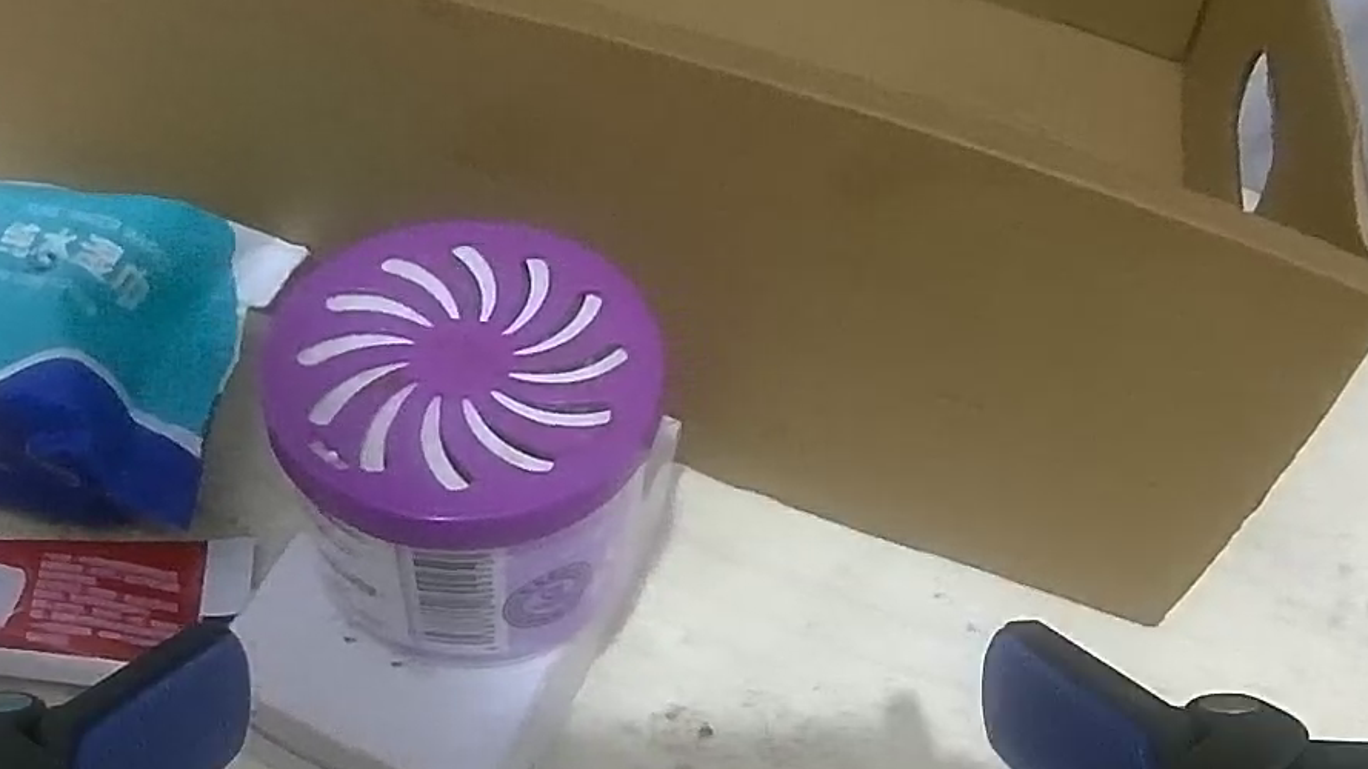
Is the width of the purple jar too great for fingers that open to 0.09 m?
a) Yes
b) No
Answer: b
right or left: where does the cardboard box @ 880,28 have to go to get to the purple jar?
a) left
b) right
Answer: a
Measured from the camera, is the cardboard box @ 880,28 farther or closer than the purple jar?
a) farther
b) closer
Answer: a
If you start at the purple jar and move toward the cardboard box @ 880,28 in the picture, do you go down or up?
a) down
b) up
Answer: b
